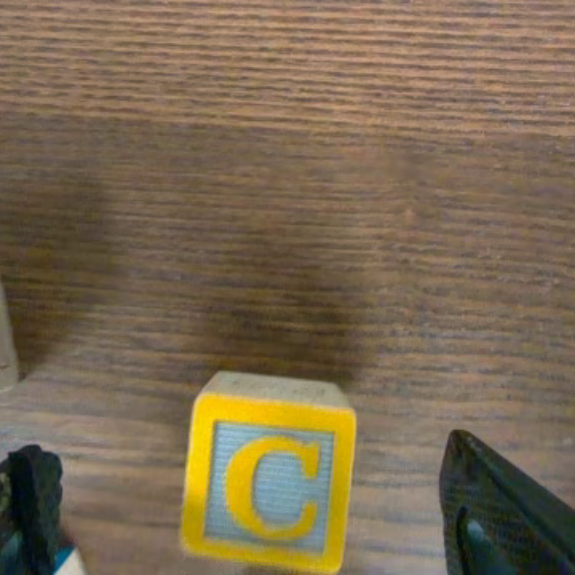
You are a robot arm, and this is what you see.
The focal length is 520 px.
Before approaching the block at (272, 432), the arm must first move 0.008m to the right and 0.007m up.
